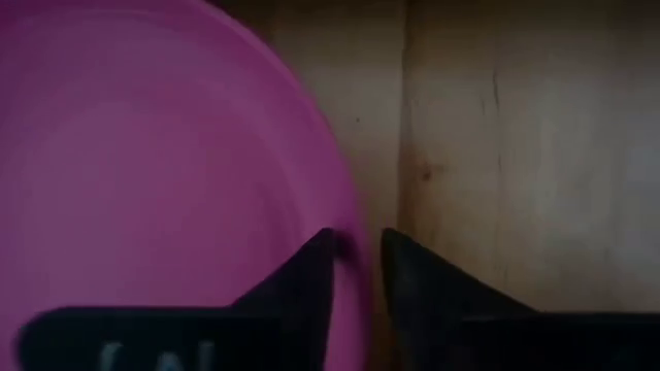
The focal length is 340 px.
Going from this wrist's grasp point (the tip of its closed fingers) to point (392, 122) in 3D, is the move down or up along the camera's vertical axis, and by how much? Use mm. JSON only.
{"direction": "up", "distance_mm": 43}

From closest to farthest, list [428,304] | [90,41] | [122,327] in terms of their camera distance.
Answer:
[122,327], [428,304], [90,41]

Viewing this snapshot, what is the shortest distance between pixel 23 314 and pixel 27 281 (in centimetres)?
1.4

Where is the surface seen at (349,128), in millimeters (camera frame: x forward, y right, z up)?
(122, 6, 22)

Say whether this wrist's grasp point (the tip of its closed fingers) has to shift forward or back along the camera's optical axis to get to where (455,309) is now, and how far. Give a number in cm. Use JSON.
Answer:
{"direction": "back", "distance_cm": 5.1}

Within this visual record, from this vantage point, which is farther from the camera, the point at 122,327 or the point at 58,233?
the point at 58,233

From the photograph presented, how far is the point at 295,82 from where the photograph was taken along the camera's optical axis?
0.393 ft

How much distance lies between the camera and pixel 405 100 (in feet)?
0.39

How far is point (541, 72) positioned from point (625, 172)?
0.141 ft

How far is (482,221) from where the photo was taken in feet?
0.38

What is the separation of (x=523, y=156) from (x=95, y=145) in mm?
168

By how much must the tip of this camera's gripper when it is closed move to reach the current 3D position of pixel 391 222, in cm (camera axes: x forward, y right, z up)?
(1.1, 1.1, 0.7)

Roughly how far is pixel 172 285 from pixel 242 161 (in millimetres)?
58

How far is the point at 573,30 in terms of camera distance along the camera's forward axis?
11.1 cm

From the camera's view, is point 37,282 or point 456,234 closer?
point 456,234

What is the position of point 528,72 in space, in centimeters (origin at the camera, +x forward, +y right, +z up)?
(11.4, 6.7, 4.0)

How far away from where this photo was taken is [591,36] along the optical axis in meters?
0.11

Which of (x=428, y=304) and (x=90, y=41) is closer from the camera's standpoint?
(x=428, y=304)

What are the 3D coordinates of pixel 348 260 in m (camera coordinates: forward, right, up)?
(0.114, 0.005, -0.024)

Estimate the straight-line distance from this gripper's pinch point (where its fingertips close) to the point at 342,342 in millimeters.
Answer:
35

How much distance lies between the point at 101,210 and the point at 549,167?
174 mm

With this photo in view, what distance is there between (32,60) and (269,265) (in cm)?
13.4

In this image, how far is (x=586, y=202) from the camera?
0.11 meters

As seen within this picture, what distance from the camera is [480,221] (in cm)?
11.6

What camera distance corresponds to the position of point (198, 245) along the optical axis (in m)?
0.13

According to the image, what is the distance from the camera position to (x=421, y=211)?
0.12 meters

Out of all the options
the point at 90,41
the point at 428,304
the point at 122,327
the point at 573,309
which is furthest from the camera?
the point at 90,41
